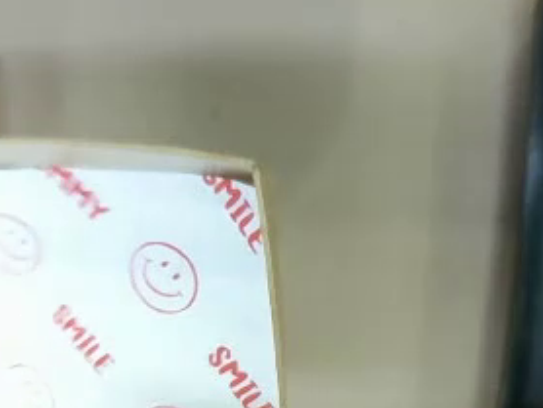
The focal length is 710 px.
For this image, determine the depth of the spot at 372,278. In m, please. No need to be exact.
About 0.35 m.

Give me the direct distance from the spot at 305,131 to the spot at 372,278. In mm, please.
About 79 mm.

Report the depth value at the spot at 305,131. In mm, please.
About 341 mm.

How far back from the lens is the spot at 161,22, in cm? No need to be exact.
About 34 cm.

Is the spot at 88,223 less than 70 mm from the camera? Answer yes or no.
No.

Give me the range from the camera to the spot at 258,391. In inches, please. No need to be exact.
About 6 in.

